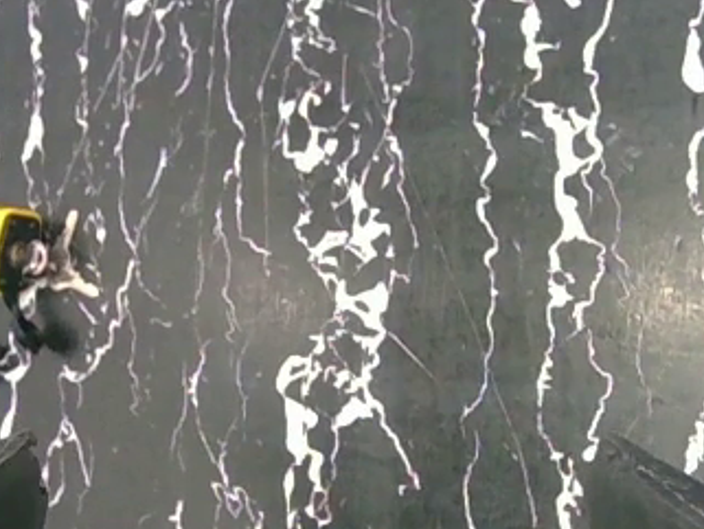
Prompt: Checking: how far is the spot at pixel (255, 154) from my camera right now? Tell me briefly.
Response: The distance between the lens and the spot at pixel (255, 154) is 0.494 meters.

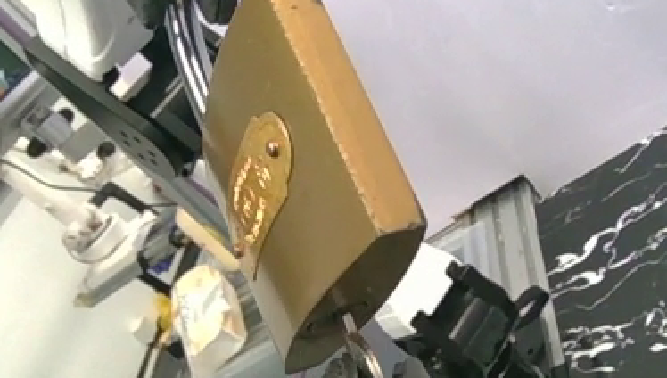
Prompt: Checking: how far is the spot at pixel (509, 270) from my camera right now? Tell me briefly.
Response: The distance between the lens and the spot at pixel (509, 270) is 0.779 meters.

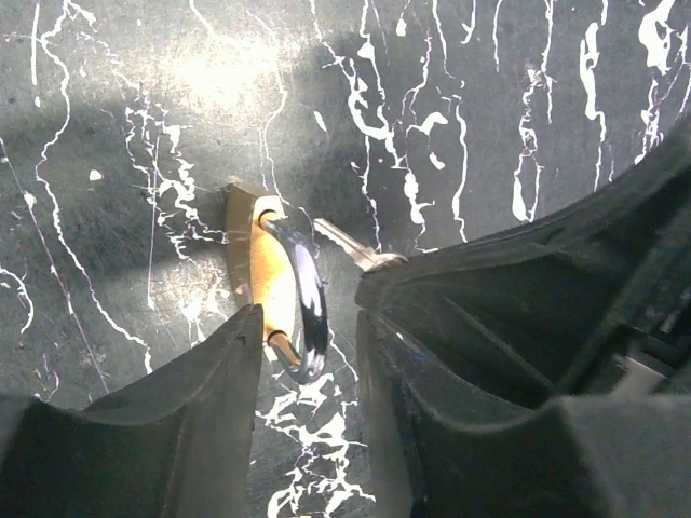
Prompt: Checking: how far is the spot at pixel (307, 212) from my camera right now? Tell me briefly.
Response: The distance between the lens and the spot at pixel (307, 212) is 0.229 meters.

